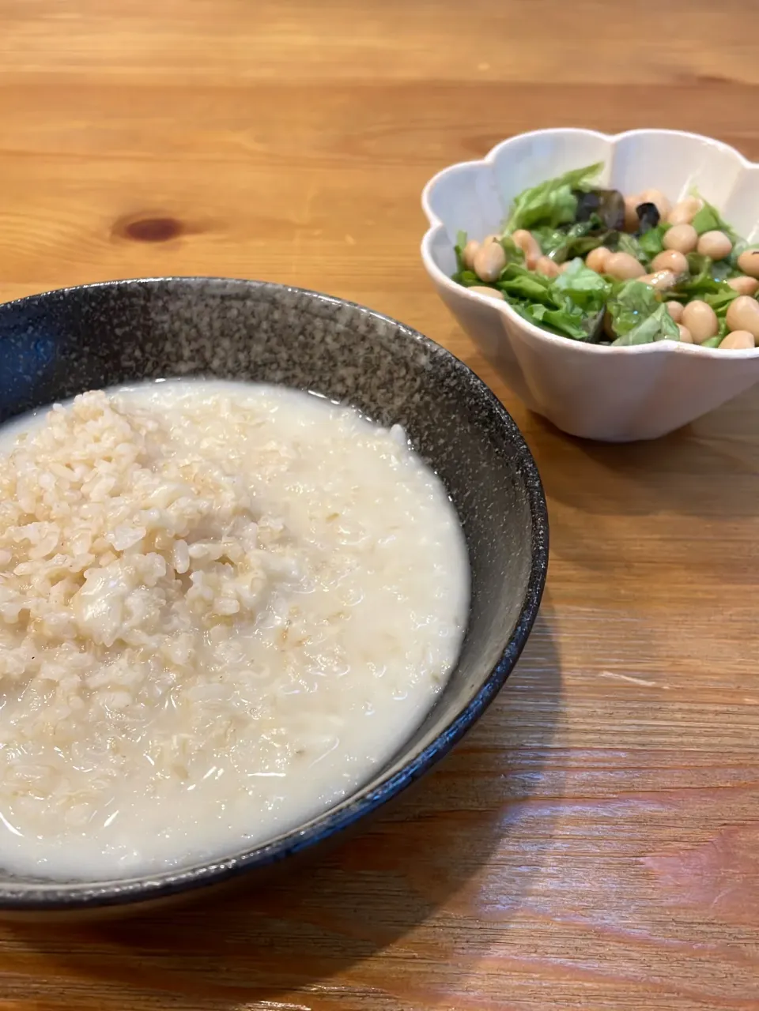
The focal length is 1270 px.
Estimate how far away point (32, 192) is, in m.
0.461
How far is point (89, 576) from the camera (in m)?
0.298
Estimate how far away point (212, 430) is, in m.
0.352
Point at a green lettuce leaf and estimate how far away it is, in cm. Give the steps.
Pixel: (549, 201)
Edges: (504, 230), (602, 167)
Size in pixels = sqrt((602 - 504)**2 + (230 - 167)**2) = 117 px
Actual size ~ 3.6 cm
Distance from the camera = focal length * actual size / size in pixels = 1270 * 3.6 / 117 = 39.1 cm
